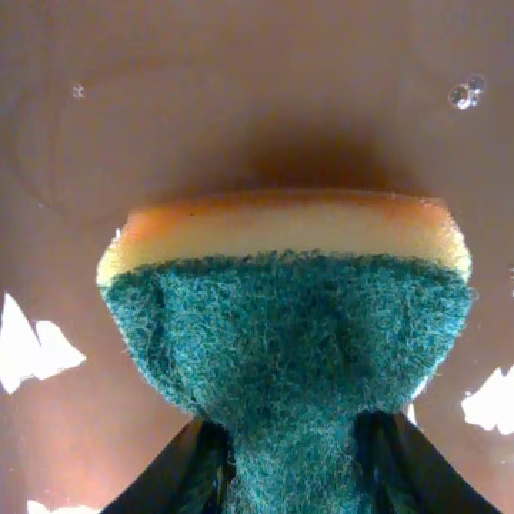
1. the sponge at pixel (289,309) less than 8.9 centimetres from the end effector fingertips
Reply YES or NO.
YES
